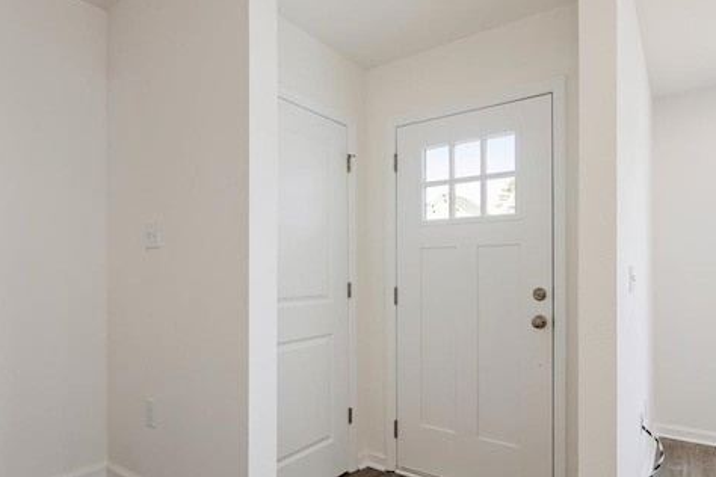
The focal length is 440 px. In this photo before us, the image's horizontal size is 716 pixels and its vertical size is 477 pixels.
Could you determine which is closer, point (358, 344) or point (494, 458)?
point (494, 458)

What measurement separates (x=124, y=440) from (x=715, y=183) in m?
3.84

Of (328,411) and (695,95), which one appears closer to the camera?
(328,411)

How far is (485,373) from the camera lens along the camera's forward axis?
7.32ft

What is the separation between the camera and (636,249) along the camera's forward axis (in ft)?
6.53

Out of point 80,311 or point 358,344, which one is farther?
point 358,344

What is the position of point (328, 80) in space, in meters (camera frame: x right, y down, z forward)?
(-0.15, -0.88, 2.61)

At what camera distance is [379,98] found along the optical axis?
2789 mm

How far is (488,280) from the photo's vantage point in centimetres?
225

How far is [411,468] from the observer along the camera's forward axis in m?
2.46

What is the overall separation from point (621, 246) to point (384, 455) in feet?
6.03

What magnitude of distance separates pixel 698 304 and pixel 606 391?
2.16 meters

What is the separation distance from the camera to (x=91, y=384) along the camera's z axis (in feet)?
7.36

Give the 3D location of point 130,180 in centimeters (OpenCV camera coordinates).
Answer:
(-104, -26, 223)

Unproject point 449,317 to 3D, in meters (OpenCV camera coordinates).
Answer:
(0.51, 0.44, 2.38)

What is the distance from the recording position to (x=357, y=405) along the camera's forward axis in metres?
2.62

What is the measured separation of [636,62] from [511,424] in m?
1.87

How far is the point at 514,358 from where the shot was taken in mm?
2142

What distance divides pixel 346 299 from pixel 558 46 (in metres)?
1.72

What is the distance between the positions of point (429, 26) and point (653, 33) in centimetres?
117

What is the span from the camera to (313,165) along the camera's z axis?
2.48 m
